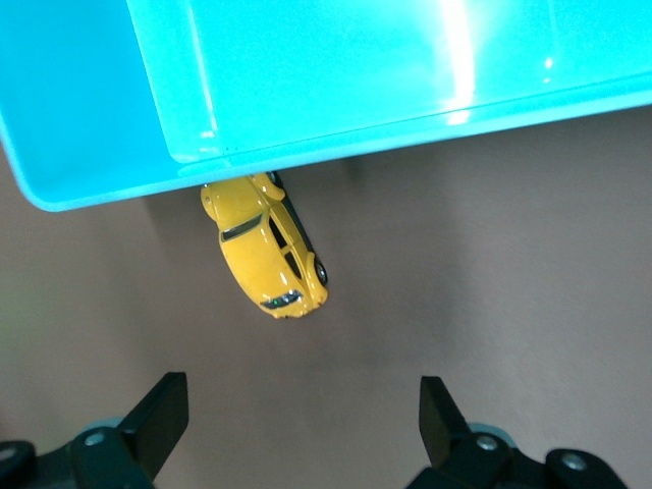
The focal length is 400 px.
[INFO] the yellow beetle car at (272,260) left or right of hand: Left
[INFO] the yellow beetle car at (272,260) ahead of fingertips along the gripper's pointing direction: 7.4 cm
